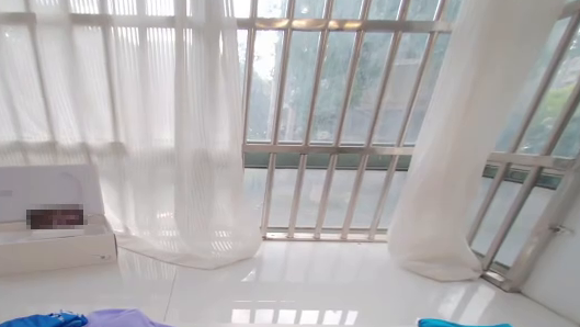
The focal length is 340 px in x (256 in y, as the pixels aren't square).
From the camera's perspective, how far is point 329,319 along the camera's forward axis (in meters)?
1.37

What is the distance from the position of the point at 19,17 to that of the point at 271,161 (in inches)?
32.97

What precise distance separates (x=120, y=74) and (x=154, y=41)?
0.468 ft

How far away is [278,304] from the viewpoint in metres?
1.32

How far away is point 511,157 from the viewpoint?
1.11 m

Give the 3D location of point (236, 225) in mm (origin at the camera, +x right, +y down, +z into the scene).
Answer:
(-165, 254, 1078)

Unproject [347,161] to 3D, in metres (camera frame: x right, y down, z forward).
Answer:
(0.188, 0.001, 1.269)

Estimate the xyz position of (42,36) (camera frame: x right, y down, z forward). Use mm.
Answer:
(-660, -445, 962)

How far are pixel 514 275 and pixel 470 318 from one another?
21.1cm

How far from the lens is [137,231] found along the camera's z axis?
1082 mm

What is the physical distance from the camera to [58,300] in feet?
3.53

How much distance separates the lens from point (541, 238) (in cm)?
95.5

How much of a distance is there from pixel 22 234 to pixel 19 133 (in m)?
0.42

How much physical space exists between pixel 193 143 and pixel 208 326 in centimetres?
101.6

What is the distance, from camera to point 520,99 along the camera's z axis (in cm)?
109.5

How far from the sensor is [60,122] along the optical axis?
1.01 m

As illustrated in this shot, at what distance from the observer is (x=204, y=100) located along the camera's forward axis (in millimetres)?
1051

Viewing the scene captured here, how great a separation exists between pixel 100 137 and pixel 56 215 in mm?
356
